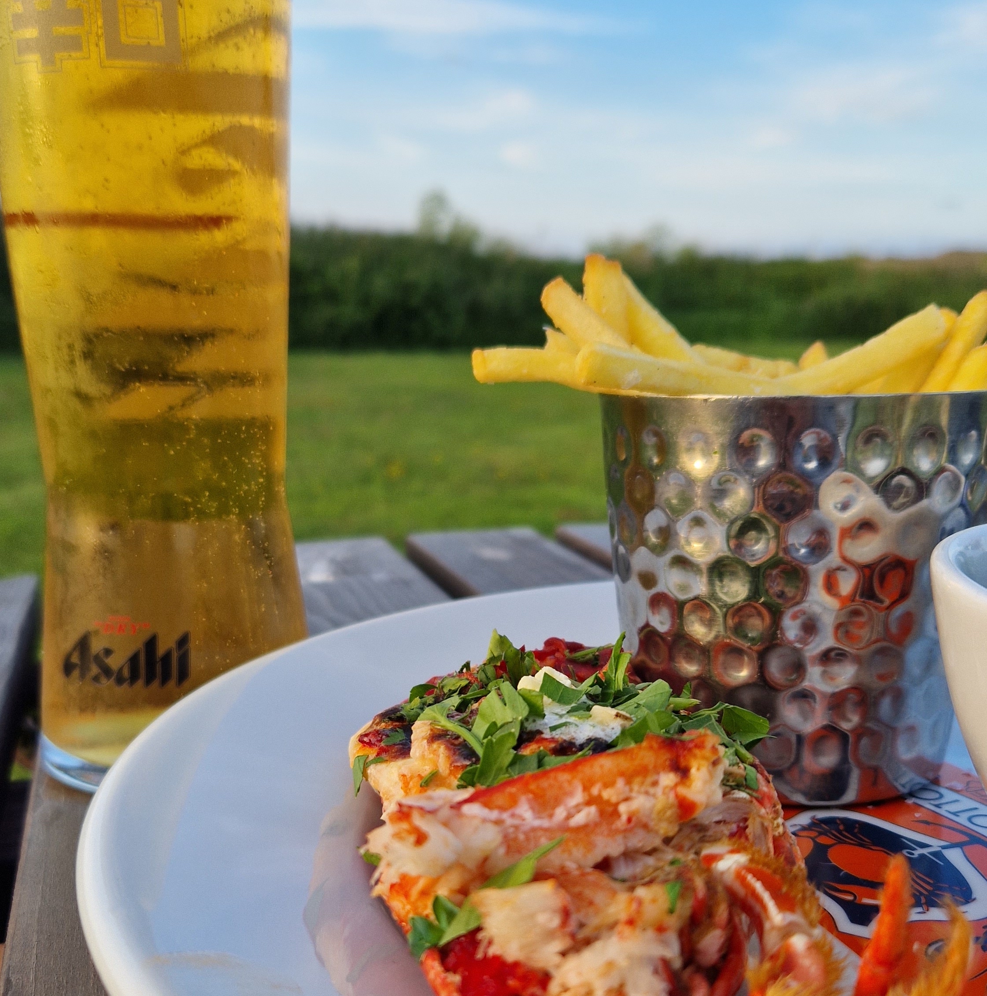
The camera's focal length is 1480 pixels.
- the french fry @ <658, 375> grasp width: 1 cm
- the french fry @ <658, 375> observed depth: 41 cm
